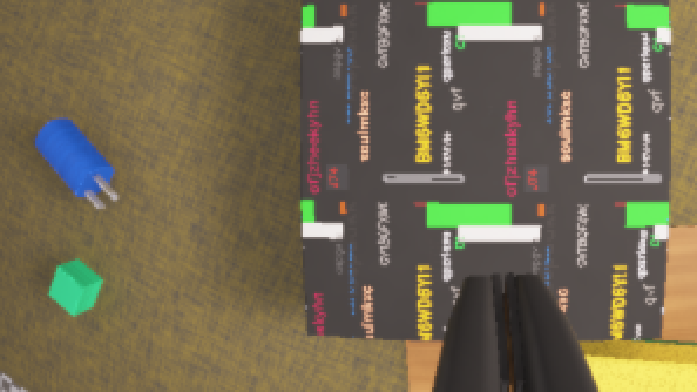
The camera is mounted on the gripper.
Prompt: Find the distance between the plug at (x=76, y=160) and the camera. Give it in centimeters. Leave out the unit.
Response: 35.3

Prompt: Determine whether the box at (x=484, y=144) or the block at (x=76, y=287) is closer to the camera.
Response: box

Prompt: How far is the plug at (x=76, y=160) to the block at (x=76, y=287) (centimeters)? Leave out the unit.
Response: 8.4

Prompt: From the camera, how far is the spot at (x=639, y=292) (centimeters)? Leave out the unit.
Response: 26.7

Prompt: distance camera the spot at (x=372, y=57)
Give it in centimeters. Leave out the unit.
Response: 28.3

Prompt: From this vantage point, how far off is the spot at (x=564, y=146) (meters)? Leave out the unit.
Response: 0.267

